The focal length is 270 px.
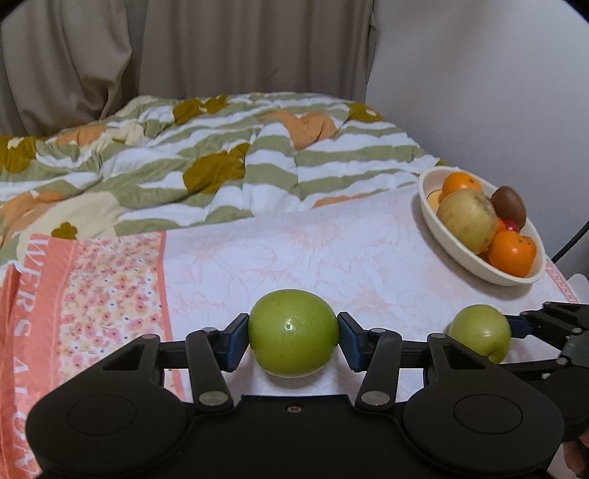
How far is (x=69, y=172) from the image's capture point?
1.798ft

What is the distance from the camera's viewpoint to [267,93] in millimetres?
1074

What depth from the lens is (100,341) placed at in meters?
0.169

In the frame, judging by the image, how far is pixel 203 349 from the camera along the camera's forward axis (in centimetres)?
9.2

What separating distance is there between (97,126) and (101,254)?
2.659ft

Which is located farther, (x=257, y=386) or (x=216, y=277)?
(x=216, y=277)

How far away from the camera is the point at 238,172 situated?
0.578m

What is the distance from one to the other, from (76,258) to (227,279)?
178 mm

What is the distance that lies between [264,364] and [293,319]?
2.9cm

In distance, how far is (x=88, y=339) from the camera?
16.7 centimetres

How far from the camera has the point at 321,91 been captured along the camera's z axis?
4.202ft

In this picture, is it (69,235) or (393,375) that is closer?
(393,375)

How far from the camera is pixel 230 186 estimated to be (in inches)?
21.10

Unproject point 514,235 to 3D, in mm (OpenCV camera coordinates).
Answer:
(236, -23, 227)

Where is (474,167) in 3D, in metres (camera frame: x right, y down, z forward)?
(0.651, -0.326, 0.806)

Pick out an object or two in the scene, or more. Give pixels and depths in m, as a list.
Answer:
- green apple [293,337]: 0.127 m

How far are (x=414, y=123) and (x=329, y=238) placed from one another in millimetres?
1037

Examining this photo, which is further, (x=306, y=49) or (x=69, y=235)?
(x=306, y=49)
